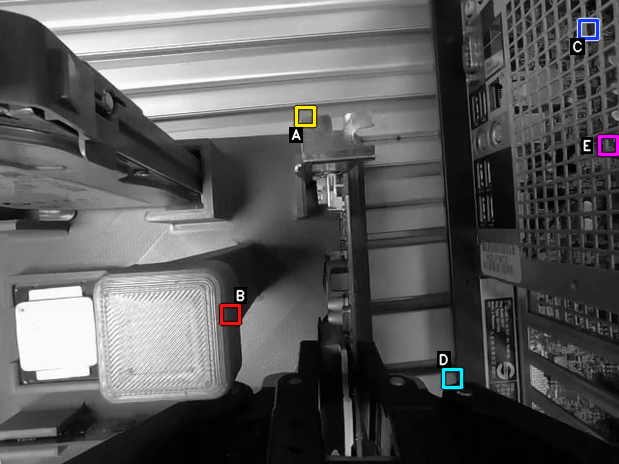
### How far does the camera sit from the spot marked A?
8.8 inches or so.

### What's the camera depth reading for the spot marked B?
3.4 inches or so.

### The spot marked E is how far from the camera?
That's 4.6 inches.

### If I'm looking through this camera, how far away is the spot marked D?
It's 8.8 inches away.

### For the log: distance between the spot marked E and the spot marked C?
It's about 1.5 inches.

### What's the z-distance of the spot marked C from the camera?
4.8 inches or so.

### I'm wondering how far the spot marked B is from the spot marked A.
Roughly 6.5 inches.

